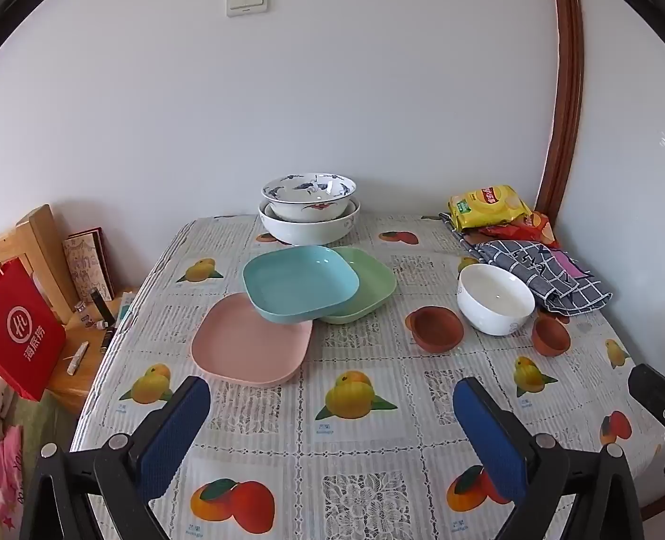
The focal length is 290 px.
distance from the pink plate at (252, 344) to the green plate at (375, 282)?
The distance is about 20.4 centimeters.
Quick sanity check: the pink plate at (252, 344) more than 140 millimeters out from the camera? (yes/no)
Yes
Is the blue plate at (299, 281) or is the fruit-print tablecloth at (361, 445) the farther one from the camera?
The farther one is the blue plate.
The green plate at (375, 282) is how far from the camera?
Roughly 44.1 centimeters from the viewpoint.
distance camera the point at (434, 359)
34.1 centimeters, roughly.
